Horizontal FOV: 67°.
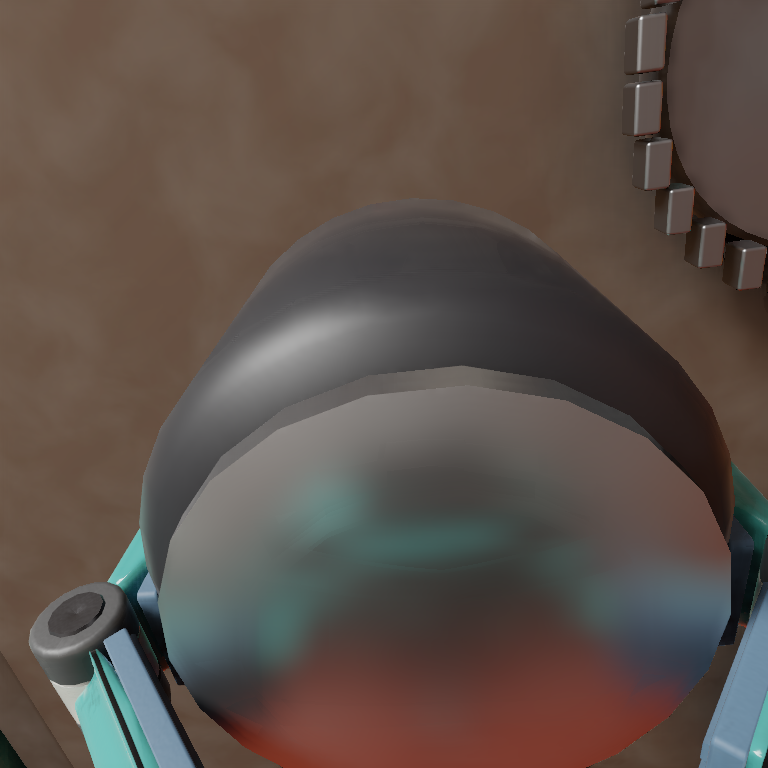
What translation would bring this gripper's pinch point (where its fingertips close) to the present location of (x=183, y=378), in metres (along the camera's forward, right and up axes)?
(0.165, -0.113, 0.024)

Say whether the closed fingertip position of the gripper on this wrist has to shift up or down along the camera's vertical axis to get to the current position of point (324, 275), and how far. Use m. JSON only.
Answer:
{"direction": "up", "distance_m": 0.037}

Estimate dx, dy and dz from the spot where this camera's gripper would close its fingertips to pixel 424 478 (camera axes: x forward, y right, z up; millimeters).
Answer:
(-71, -6, 11)

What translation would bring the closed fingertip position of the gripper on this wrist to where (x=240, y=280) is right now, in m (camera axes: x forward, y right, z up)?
(0.142, -0.078, 0.070)

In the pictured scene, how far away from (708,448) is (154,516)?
0.253 ft

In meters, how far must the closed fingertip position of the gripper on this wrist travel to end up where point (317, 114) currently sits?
0.178

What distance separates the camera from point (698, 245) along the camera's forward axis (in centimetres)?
23.6

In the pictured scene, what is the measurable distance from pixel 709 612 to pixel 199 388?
0.073m

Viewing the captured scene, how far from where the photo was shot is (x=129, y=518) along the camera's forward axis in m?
0.339

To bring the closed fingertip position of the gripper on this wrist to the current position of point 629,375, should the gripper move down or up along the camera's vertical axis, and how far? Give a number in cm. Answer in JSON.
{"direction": "up", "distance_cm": 2.2}

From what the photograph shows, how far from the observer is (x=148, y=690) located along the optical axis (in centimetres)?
8.0

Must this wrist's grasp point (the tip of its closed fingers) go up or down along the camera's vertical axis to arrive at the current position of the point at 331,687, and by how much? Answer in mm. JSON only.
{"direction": "down", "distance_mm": 20}

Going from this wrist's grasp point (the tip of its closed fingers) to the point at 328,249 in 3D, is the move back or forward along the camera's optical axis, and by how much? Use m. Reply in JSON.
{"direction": "back", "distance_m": 0.036}

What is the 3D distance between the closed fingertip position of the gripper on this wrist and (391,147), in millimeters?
169

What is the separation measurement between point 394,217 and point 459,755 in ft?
0.292

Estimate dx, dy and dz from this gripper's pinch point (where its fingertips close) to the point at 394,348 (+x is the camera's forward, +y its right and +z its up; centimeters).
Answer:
(-6.5, -0.9, 2.5)

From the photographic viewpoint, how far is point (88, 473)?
0.325m

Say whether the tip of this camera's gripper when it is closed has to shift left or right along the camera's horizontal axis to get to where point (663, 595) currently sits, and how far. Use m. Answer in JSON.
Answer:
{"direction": "right", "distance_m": 0.024}

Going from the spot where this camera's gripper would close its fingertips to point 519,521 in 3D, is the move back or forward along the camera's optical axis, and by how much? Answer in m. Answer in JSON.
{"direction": "back", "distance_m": 0.068}

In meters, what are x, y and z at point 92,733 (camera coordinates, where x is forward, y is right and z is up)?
(0.085, -0.042, -0.051)
